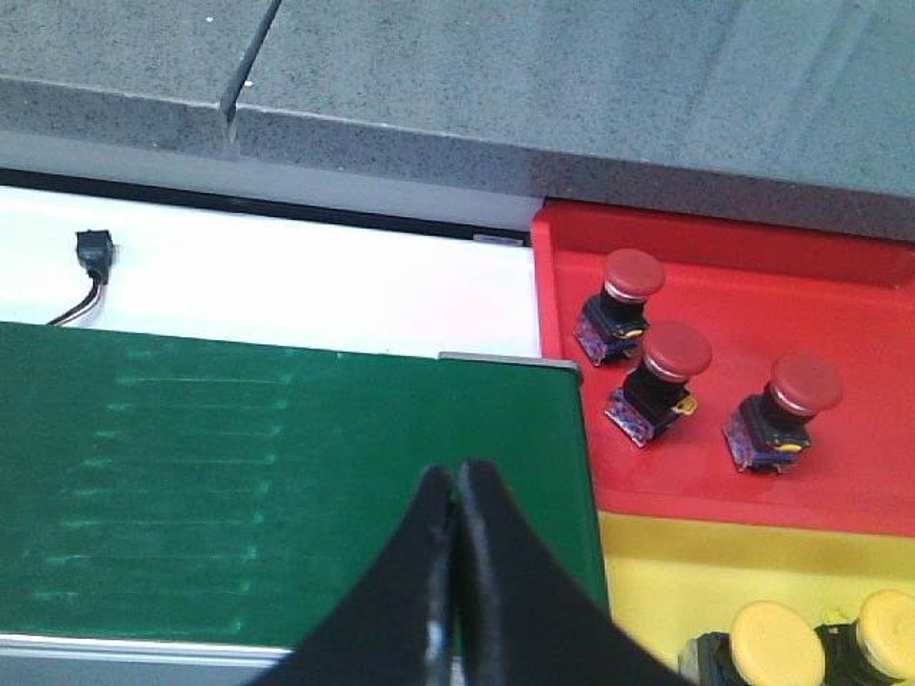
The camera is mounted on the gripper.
gap fingertips the yellow tray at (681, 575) ... 30.6 centimetres.
the yellow button at (777, 650) sideways correction ... Right 12.5 centimetres.
gripper advance to level with the yellow button at (777, 650) ... 12.3 centimetres.
